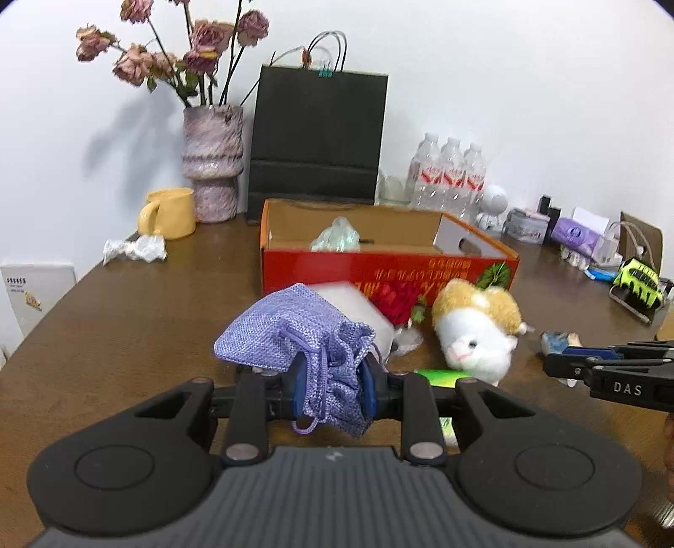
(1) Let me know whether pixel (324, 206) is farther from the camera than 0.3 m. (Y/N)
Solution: Y.
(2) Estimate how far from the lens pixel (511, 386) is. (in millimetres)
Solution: Estimated at 252 mm.
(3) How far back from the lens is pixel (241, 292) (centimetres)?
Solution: It's about 36.6 cm away.
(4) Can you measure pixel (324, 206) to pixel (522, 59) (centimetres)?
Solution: Straight line: 73.9 cm.
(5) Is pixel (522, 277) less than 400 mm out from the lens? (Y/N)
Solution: N.
